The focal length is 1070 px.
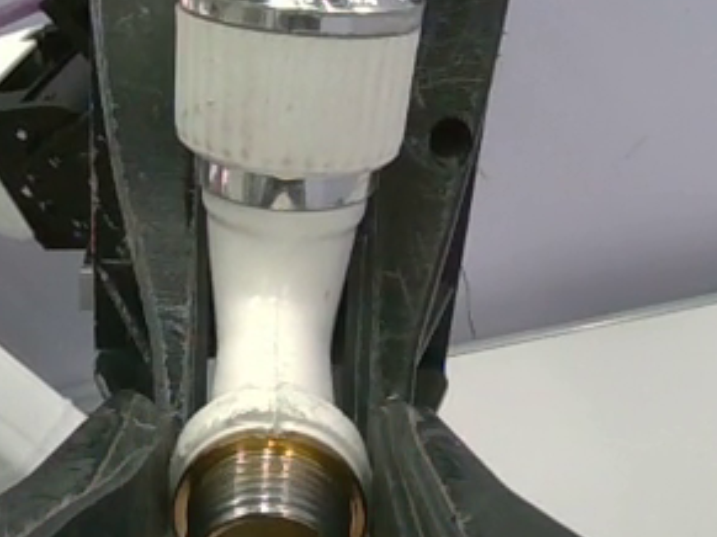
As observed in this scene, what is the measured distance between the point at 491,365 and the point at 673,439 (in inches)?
5.90

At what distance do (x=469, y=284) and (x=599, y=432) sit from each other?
160 mm

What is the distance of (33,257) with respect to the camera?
2.722 ft

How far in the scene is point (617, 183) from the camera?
791 mm

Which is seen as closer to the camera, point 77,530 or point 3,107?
point 77,530

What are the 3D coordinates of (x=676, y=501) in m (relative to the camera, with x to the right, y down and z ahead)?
(0.201, 0.149, 0.688)

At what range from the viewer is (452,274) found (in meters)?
0.203

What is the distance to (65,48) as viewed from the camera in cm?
35.4

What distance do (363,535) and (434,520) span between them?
43 mm

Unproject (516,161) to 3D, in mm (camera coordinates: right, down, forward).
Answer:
(111, -76, 773)

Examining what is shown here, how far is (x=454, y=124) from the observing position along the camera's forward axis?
0.199m

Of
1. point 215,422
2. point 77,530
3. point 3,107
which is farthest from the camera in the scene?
point 3,107

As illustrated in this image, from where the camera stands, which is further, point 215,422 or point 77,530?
point 215,422

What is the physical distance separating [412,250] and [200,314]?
40mm

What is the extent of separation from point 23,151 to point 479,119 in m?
0.192

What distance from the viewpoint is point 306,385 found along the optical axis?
147 millimetres

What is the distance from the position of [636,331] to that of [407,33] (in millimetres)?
691

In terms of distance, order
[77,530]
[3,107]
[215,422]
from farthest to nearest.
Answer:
[3,107]
[215,422]
[77,530]

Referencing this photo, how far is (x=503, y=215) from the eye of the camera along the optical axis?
31.54 inches

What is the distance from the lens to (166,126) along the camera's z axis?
0.189m

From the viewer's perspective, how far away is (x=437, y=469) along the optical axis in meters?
0.111

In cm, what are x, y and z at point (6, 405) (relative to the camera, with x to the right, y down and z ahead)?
(-17.8, 6.9, 52.3)
